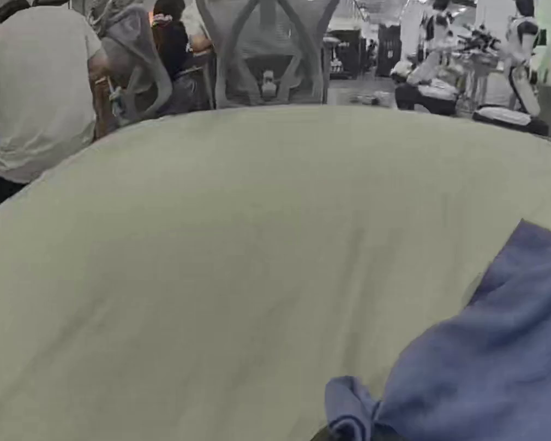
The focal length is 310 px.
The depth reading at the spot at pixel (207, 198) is 38.2 cm.
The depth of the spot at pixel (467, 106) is 311.0 cm.
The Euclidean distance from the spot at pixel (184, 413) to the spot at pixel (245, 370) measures 4.3 cm.
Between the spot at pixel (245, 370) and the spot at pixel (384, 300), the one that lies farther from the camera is the spot at pixel (384, 300).
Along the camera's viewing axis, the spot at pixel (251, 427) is 13.2 cm out.
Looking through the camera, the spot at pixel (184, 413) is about 14.4 cm away.
